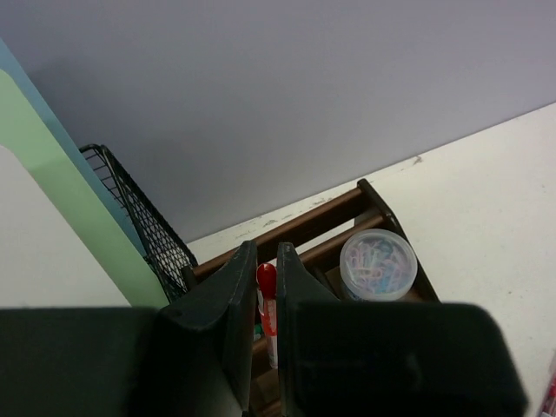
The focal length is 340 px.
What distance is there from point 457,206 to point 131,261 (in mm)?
394

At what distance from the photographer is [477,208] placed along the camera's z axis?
43.2cm

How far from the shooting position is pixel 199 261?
17.61 inches

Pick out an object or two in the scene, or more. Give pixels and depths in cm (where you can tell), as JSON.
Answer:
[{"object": "dark-brown organiser tray", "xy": [303, 221], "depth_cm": 30.7}, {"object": "black wire-mesh rack", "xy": [130, 208]}, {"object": "red-capped pen", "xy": [267, 287]}]

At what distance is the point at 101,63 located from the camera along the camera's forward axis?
0.259 meters

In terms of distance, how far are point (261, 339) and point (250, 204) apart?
0.680ft

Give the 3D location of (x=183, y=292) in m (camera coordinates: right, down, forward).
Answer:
(-0.080, 0.066, 0.279)

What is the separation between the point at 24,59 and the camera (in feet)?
0.789

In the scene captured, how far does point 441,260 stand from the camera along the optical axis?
403 mm

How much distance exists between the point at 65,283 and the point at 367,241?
0.700ft

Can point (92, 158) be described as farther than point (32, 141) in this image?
Yes

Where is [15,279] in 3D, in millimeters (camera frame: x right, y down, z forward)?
(-134, 34, 169)

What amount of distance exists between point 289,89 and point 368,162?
7.19 inches

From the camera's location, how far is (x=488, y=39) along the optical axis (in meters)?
0.372

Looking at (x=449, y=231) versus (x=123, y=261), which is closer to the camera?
(x=123, y=261)

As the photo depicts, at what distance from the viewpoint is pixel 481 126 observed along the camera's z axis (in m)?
0.493

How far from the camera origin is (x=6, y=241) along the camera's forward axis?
162 mm

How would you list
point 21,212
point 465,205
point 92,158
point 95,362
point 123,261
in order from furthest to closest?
point 465,205, point 92,158, point 123,261, point 21,212, point 95,362
